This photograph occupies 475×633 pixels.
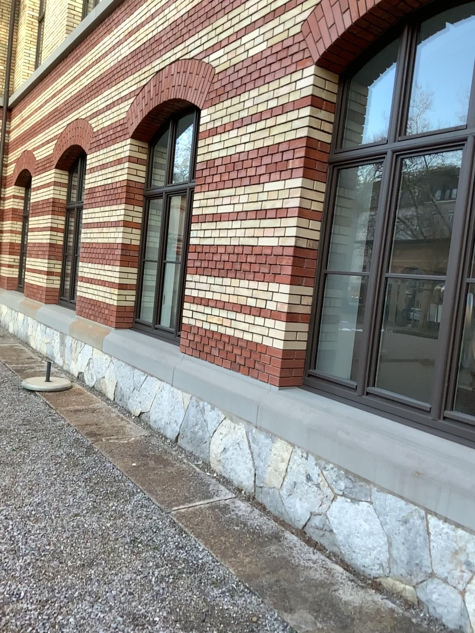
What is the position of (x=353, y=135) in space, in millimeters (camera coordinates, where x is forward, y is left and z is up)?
(4188, -935, 1386)

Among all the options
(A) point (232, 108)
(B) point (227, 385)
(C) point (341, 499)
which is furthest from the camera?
(A) point (232, 108)

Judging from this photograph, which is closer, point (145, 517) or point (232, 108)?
point (145, 517)

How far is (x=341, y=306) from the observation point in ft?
13.8

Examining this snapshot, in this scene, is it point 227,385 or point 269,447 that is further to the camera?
point 227,385

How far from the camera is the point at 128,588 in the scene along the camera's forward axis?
8.75 feet

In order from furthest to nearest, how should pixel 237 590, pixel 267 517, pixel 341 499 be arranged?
pixel 267 517 → pixel 341 499 → pixel 237 590

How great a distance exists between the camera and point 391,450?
293cm

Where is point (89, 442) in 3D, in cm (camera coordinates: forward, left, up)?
(477, 134, -121)

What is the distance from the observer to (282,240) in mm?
3932

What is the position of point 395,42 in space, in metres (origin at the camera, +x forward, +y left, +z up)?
(3.59, -1.09, 1.83)

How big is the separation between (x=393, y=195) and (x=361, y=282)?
878 mm

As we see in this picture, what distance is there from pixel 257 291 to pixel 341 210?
928 millimetres

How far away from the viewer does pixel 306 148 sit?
3.84m

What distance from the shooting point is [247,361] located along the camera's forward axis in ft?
13.8

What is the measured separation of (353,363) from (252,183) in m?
1.67

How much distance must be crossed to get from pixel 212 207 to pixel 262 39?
1424 mm

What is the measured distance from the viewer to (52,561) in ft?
9.32

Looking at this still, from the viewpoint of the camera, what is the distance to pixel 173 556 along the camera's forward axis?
9.86 ft

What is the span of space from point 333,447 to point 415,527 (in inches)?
26.7

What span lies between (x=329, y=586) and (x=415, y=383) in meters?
1.24

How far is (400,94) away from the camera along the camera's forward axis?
11.1ft

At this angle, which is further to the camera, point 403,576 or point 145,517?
point 145,517
